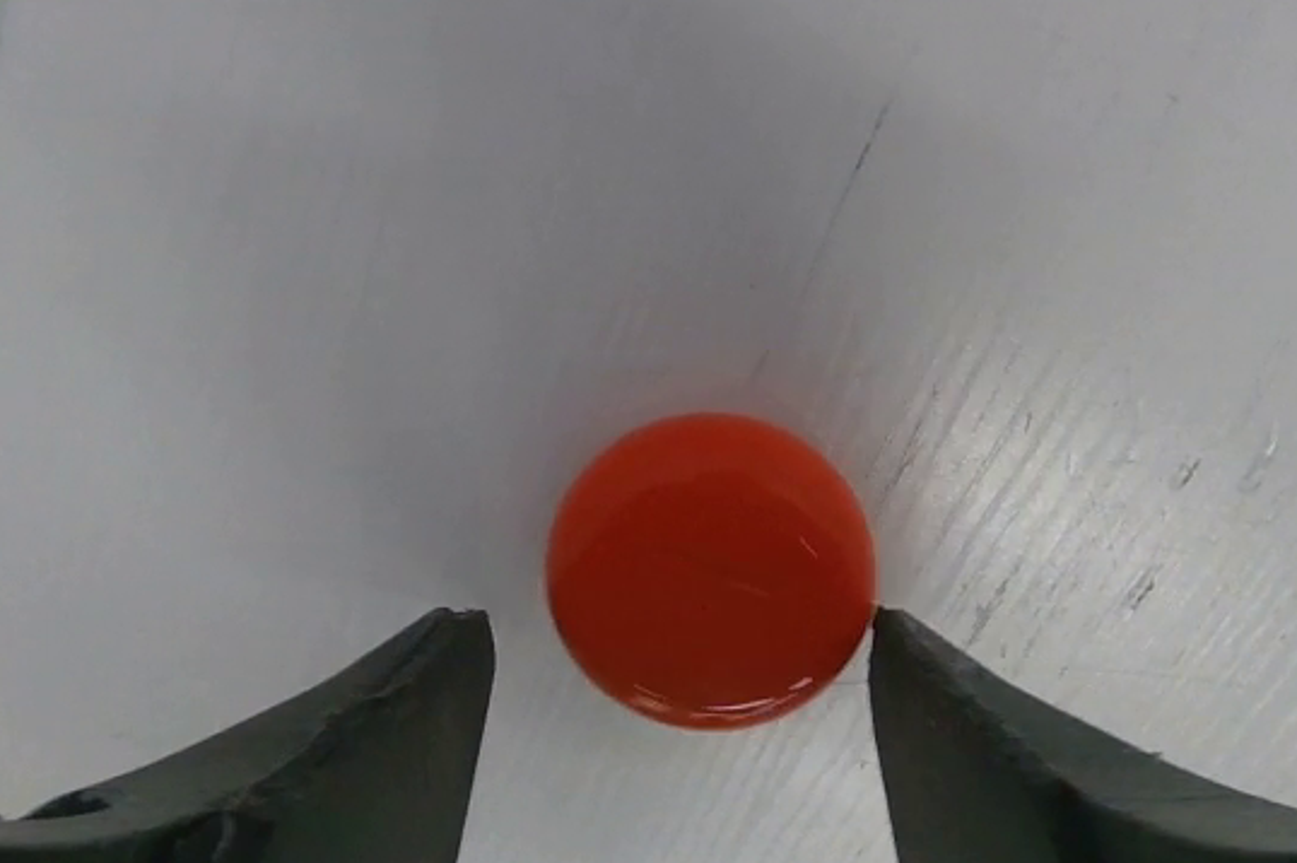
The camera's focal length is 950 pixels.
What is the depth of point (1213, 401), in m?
0.142
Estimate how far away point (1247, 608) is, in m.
0.154
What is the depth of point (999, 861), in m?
0.086
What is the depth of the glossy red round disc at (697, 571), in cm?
13.4
